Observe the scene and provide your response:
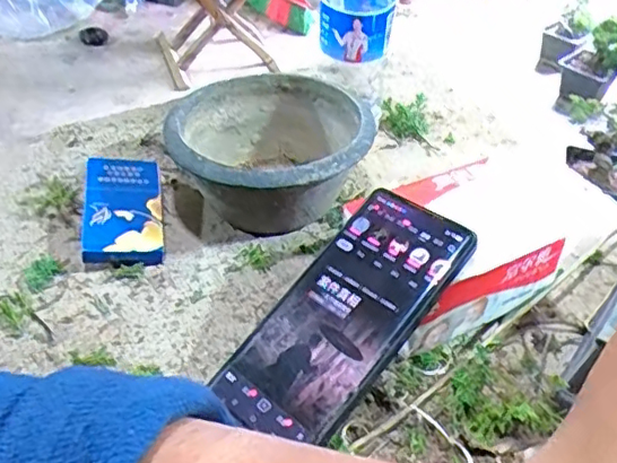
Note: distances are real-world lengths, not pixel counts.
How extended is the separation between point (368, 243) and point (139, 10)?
1.52 m

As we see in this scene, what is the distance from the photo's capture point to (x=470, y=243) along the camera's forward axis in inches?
14.25

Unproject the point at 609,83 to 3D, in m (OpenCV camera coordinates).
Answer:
(0.780, -0.385, 1.648)

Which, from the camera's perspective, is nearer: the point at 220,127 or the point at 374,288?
the point at 374,288

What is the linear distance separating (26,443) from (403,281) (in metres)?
0.23

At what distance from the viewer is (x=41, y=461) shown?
16.1 cm

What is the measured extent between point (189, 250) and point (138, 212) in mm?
48

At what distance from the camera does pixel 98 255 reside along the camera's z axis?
1.473 ft

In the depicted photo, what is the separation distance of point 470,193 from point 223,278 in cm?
18.1

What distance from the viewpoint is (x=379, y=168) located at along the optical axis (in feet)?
1.81

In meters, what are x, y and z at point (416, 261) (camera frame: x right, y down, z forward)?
(0.062, 0.017, 0.364)

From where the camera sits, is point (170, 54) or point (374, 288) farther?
point (170, 54)

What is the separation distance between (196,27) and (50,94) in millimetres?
477

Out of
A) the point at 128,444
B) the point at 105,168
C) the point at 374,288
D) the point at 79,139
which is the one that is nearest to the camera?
the point at 128,444

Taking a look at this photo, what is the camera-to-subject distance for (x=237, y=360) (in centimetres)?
36.6

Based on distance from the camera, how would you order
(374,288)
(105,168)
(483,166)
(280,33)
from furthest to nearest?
(280,33)
(105,168)
(483,166)
(374,288)

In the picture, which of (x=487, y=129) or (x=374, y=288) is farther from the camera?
(x=487, y=129)

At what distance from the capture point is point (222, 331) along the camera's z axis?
41.8 centimetres

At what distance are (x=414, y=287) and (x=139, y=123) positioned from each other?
1.125 feet

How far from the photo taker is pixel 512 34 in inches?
79.92

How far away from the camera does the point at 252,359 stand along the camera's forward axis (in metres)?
0.36

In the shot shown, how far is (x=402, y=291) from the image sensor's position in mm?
357

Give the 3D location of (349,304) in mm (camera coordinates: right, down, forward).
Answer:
(24, 42, 364)
